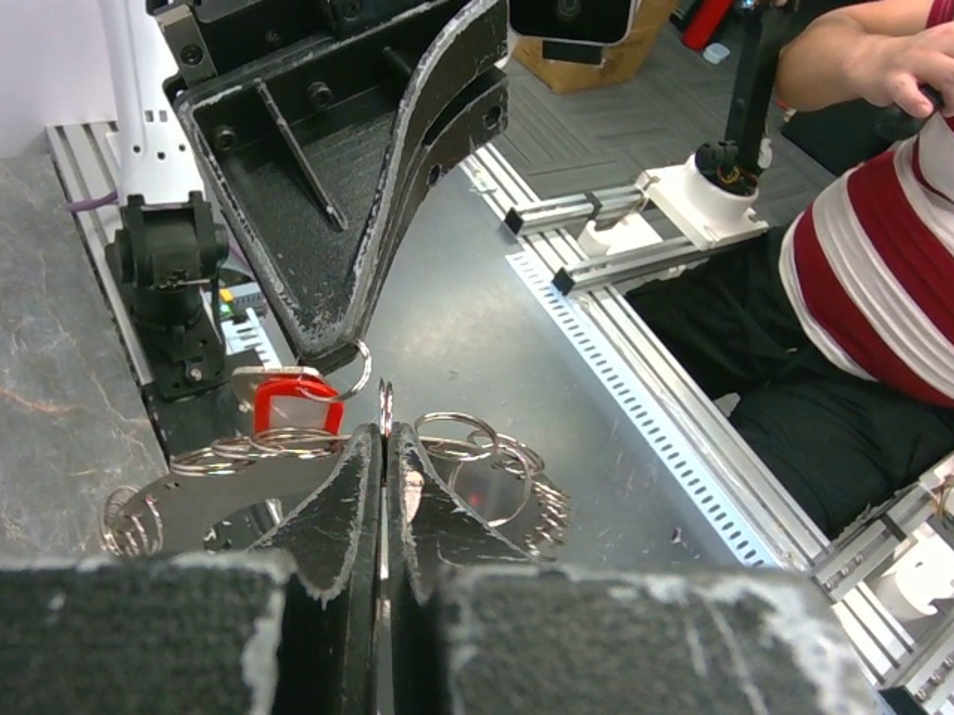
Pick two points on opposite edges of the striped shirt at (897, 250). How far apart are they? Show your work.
Real size ≈ 30.3 cm
Edge pixels: (897, 146), (897, 388)
Size in the image = 388 - 146 = 242 px
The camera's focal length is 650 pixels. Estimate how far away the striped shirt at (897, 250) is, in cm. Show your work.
Distance = focal length * real size / size in the image = 650 * 30.3 / 242 = 81.4 cm
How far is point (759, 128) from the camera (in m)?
0.850
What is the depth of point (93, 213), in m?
0.686
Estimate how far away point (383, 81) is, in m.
0.188
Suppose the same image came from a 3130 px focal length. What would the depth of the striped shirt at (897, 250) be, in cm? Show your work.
Distance = focal length * real size / size in the image = 3130 * 30.3 / 242 = 391.9 cm
